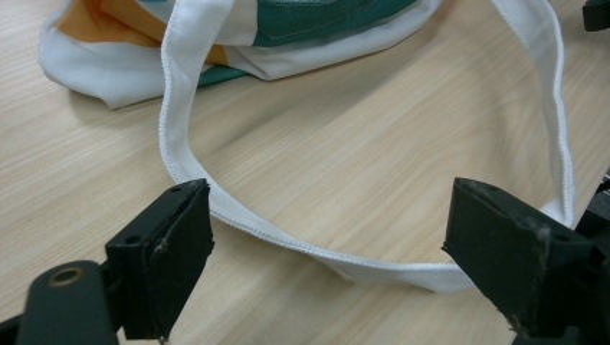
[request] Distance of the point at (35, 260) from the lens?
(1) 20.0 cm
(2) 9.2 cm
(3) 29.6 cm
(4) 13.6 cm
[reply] 4
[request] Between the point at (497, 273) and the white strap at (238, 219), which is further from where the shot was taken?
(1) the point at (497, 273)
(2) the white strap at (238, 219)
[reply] 2
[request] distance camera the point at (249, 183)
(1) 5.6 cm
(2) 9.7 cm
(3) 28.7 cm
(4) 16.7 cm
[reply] 4
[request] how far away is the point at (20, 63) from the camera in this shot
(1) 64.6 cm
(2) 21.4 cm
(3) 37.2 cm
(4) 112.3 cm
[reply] 2
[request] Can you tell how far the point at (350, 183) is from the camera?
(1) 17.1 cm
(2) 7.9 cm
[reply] 1
